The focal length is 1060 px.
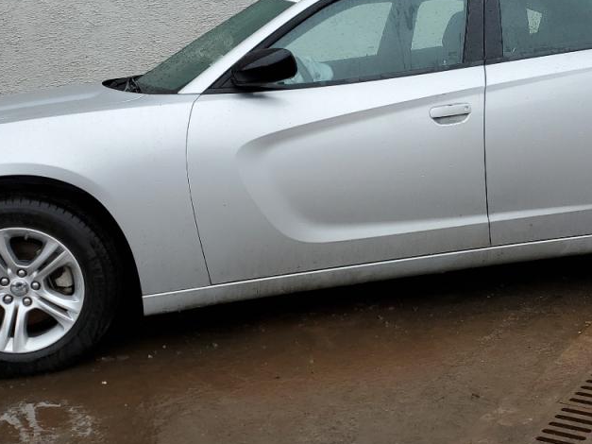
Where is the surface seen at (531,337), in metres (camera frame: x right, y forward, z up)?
(1.01, 4.55, -0.50)

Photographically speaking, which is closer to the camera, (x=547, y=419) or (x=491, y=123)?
(x=547, y=419)

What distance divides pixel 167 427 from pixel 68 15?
4582 millimetres

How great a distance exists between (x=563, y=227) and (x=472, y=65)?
84cm

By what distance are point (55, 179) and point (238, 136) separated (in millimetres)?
768

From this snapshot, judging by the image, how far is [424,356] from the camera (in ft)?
14.5

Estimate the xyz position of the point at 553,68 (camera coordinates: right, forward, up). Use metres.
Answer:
(1.15, 4.65, 0.68)

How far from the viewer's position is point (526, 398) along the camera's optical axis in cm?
394

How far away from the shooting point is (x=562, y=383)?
406cm

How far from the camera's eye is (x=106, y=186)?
4.44 m

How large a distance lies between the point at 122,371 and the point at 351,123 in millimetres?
1424

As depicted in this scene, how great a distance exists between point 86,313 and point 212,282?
537 millimetres

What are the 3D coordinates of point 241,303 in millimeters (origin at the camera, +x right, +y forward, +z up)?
(-269, 5329, -404)

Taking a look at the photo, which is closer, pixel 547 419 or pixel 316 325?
pixel 547 419

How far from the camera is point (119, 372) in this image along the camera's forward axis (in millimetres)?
4541

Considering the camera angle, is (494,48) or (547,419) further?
(494,48)

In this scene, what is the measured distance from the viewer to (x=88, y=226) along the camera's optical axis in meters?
4.50

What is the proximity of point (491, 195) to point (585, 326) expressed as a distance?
71cm

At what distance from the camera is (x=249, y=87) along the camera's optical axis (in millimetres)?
4548

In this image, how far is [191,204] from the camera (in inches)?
176

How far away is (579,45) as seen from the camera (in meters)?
4.75
